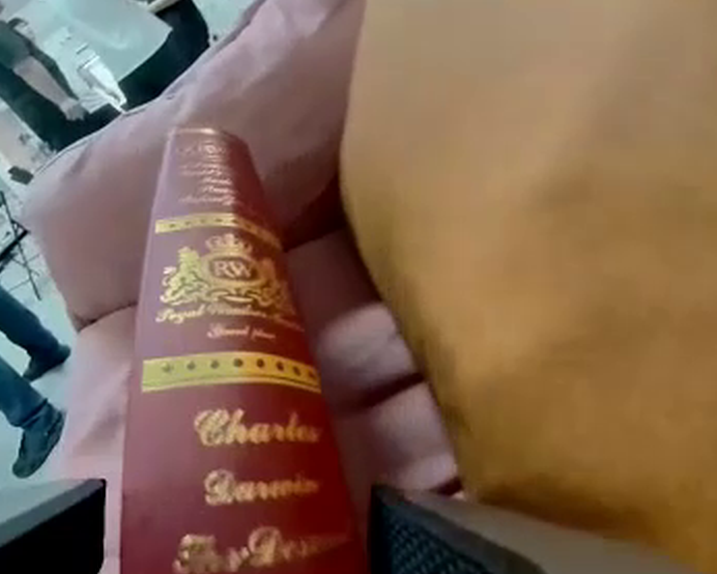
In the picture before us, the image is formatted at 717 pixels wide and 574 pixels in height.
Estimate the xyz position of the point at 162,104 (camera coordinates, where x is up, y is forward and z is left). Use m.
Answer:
(0.161, 0.213, 0.148)

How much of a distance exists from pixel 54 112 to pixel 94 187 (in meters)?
1.800

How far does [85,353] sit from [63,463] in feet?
0.351

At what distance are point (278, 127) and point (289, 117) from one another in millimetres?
11

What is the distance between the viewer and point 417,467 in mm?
161

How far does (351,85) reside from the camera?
0.683ft

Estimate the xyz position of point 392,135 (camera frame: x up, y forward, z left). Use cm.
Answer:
(7.4, 15.8, -2.0)

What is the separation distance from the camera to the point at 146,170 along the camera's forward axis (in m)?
0.206

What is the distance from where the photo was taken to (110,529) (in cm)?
11.9

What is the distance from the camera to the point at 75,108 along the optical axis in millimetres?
1076

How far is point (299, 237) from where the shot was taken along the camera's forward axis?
0.916 feet

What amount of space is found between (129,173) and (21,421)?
987 millimetres

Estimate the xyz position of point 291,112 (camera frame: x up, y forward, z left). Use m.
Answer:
(0.132, 0.225, 0.042)

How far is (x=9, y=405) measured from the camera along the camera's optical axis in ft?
1.575

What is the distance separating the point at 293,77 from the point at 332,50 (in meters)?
0.037

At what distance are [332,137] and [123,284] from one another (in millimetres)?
221

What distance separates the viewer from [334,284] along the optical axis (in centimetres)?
24.8

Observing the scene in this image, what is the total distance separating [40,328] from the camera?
2.642 ft
